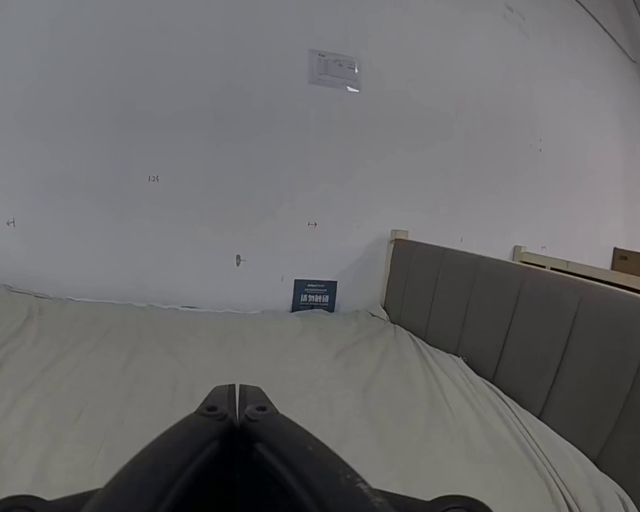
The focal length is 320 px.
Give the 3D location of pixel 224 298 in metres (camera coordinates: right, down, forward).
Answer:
(-0.358, 0.162, 1.157)

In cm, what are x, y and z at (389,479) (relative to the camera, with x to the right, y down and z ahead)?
(12.2, 32.8, 39.9)

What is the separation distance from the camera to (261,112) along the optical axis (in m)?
1.104

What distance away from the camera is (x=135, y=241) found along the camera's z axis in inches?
40.40

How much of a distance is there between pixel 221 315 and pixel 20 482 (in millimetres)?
831

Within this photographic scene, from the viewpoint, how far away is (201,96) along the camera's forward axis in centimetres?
102.4

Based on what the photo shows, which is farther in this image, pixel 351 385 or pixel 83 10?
pixel 83 10

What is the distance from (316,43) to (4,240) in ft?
5.101

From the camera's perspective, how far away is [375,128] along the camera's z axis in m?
1.245

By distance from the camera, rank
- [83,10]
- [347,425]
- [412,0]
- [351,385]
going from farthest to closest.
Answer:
[412,0]
[83,10]
[351,385]
[347,425]

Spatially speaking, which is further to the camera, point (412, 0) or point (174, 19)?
point (412, 0)

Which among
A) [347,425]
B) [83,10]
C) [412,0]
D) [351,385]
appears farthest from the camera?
[412,0]

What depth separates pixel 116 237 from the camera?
100.0 cm

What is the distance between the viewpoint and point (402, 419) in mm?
545

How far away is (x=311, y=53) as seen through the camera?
1.125m

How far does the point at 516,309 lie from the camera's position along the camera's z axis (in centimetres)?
62.3

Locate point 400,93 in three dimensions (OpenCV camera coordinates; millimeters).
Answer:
(384, -692, 1262)

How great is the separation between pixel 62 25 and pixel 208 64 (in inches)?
27.91

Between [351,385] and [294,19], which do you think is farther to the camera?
[294,19]

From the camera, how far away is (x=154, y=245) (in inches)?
41.35

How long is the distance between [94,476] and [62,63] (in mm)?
1410

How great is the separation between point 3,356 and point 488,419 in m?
1.020

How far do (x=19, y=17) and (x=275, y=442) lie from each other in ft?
5.930
